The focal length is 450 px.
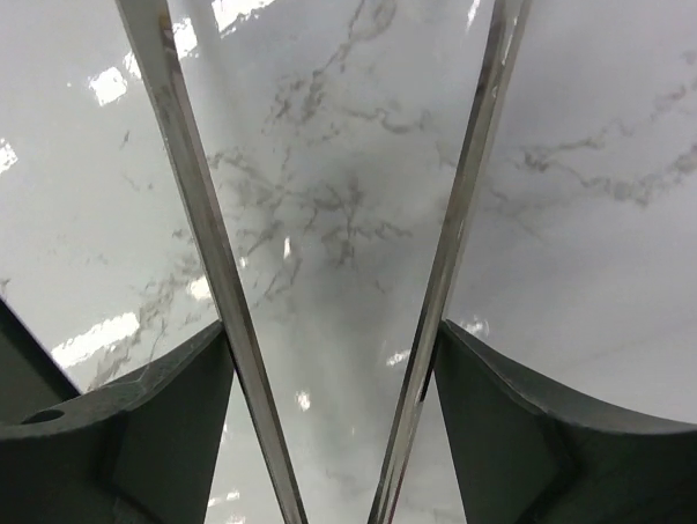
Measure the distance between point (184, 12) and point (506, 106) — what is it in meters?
0.10

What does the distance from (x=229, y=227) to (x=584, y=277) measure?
12.7 centimetres

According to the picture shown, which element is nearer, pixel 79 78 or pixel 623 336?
pixel 79 78

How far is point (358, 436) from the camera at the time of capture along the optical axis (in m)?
0.19

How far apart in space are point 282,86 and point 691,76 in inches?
4.89

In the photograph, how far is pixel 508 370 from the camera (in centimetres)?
9.9

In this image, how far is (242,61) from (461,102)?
0.07m

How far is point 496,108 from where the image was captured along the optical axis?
14.2cm

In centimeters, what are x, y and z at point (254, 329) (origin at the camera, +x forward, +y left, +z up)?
(17.3, 3.6, -2.6)

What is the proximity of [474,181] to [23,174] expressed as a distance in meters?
0.15

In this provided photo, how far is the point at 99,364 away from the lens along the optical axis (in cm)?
18.0

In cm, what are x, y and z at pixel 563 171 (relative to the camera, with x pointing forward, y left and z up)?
(14.9, -7.0, 3.0)

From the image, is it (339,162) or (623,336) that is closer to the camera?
(339,162)

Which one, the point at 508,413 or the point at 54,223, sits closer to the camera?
the point at 508,413

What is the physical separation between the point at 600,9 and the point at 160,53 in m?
0.13

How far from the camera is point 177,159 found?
0.489ft

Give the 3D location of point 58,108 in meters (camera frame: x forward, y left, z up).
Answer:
(0.144, 0.094, 0.050)

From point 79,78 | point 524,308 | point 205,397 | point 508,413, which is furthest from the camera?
point 524,308

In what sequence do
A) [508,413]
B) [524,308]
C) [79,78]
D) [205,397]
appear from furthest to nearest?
[524,308] → [79,78] → [205,397] → [508,413]

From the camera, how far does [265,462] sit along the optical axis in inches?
7.76

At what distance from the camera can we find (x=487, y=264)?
16.1cm

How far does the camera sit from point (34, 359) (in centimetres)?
17.8

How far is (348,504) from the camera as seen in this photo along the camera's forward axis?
0.677 ft
